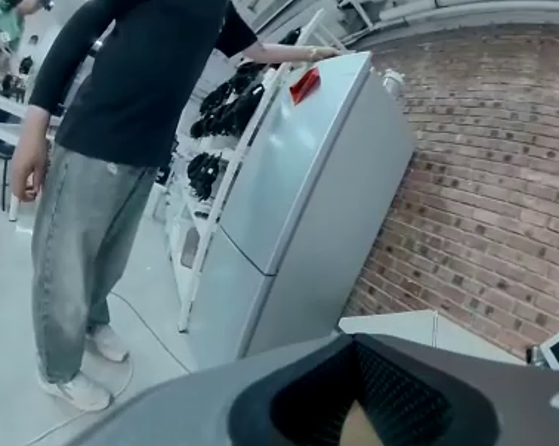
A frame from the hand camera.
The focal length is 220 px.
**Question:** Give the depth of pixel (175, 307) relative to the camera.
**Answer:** Approximately 139.5cm.

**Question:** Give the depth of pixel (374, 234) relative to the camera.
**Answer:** Approximately 98.3cm.

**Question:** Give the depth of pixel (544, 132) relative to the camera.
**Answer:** Approximately 45.8cm.

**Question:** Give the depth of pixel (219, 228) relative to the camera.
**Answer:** Approximately 109.5cm.

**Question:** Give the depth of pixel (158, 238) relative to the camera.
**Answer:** Approximately 229.2cm.

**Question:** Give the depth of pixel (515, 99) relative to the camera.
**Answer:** Approximately 57.8cm.

